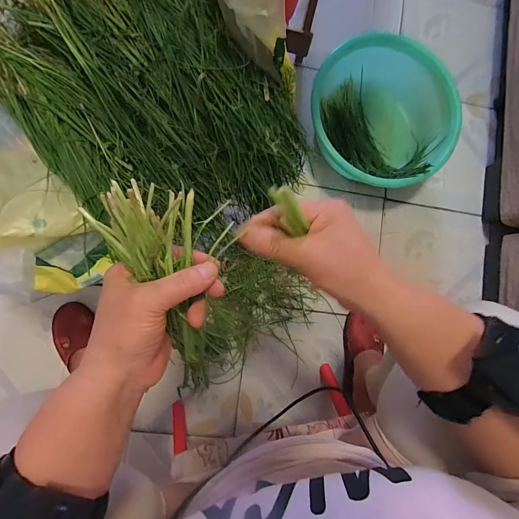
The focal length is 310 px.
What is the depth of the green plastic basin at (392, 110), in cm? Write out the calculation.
Endpoints: (383, 32), (383, 188)
Real size ~ 35.4 cm
Size in the image = 188 - 32 = 156 px
Depth = focal length * real size / size in the image = 310 * 35.4 / 156 = 70.3 cm
